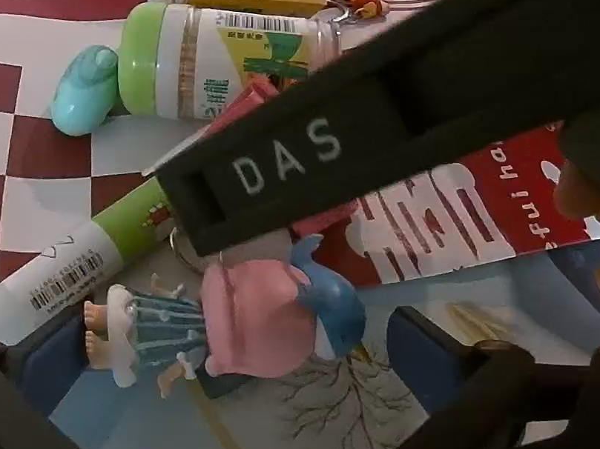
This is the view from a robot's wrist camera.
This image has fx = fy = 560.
A horizontal line sweeps down the photo from the top edge. Which of the green-capped jar at column 215, row 58 or the green-and-white marker at column 90, row 258 does it touch first?
[1] the green-and-white marker
[2] the green-capped jar
[2] the green-capped jar
Would nudging the camera rightward bring the teal capsule at column 82, row 88 closer to the middle of the view?
[1] no
[2] yes
[1] no
If the photo were flipped upside down, which of the green-capped jar at column 215, row 58 or the green-and-white marker at column 90, row 258 would end up nearer the top edge?
[1] the green-capped jar
[2] the green-and-white marker
[2] the green-and-white marker
Looking from the camera, should the label 'the green-capped jar at column 215, row 58 is on the right of the green-and-white marker at column 90, row 258' be rejected?
[1] no
[2] yes
[1] no
Which way, right or left, should the robot turn its wrist to bring the green-and-white marker at column 90, row 258 to the middle of the picture?
[1] left
[2] right
[1] left
